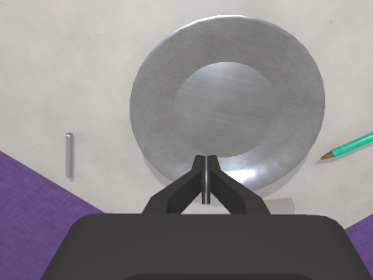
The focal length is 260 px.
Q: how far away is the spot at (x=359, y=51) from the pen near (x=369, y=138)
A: I'd say 9.0 centimetres.
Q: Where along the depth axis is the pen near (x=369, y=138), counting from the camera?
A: It's 25.9 centimetres away.
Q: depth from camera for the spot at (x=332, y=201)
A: About 31.3 centimetres.
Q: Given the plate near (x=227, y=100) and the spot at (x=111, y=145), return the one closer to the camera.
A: The plate near (x=227, y=100) is closest.
